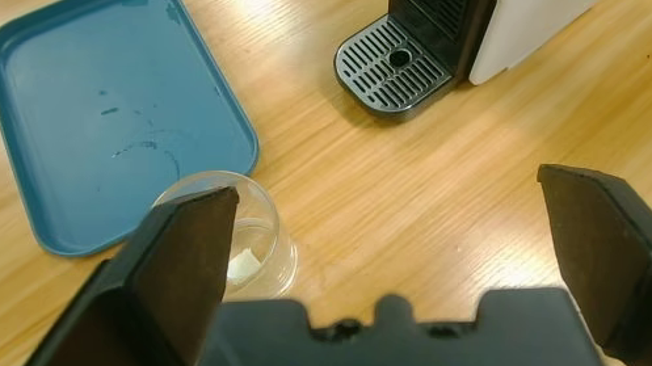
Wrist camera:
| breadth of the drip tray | 8.1 centimetres |
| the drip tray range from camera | 32.0 centimetres |
